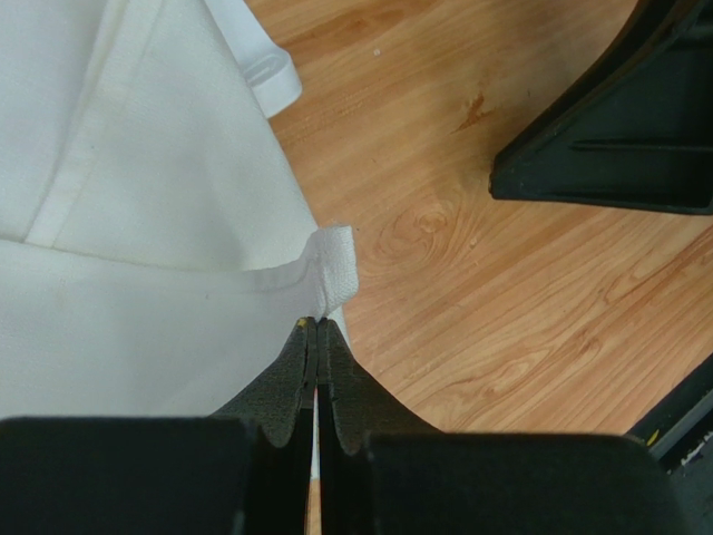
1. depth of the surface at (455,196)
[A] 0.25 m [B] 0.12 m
[A]
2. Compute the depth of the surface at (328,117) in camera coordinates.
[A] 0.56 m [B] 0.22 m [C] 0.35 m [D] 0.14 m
[B]
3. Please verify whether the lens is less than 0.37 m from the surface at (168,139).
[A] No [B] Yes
[B]
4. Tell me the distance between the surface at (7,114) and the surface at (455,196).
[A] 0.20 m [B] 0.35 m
[A]
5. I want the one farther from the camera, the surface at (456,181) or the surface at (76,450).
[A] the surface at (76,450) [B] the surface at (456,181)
[B]
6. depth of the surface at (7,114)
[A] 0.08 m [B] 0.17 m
[B]
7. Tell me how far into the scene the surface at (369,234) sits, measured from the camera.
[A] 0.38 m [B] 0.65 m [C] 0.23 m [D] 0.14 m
[C]
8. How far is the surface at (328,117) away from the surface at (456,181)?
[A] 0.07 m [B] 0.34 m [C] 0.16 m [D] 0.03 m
[A]
